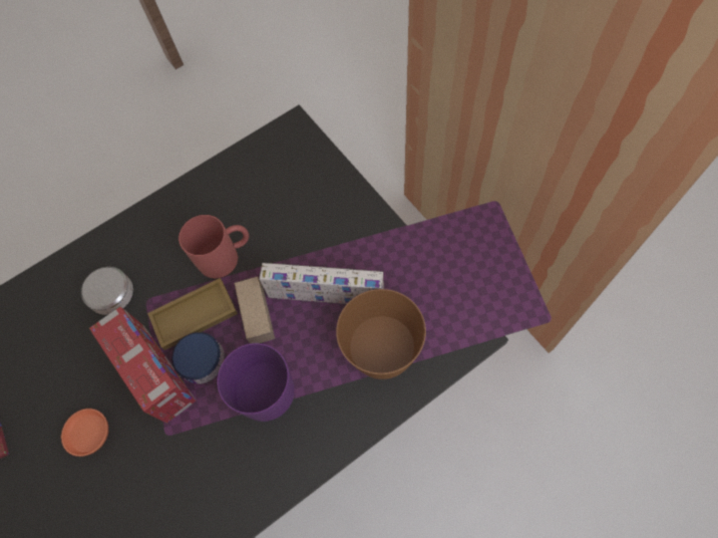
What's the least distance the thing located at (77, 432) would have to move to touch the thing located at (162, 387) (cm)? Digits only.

7.4

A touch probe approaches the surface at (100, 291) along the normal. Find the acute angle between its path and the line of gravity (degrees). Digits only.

0

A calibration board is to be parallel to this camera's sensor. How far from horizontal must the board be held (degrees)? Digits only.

24

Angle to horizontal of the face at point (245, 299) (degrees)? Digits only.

0

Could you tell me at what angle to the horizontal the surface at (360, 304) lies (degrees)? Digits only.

81

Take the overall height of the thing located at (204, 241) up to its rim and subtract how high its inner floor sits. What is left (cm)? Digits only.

9.7

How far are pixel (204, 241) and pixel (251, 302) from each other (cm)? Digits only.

17.2

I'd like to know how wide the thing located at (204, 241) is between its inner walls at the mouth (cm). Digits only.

7.8

